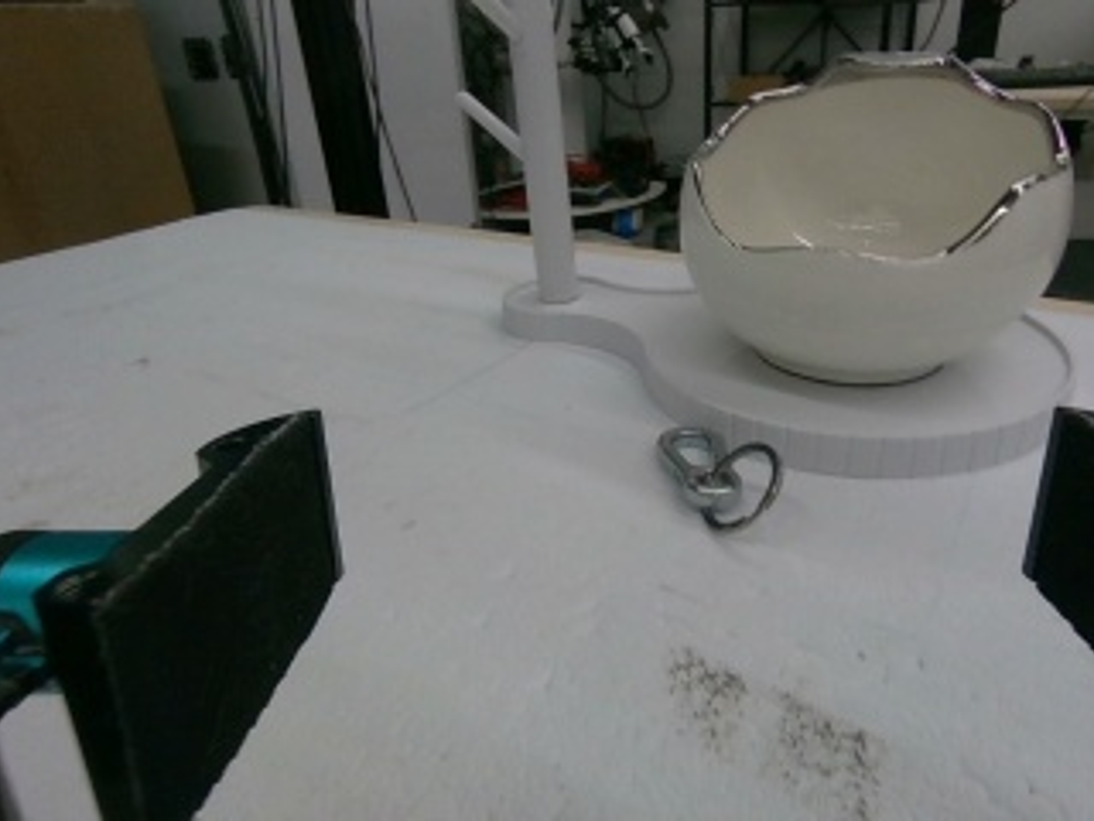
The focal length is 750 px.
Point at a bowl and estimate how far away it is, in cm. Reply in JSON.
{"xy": [880, 183], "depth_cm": 30.8}
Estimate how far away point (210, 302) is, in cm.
44.9
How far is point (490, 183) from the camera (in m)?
2.367
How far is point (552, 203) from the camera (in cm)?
35.5
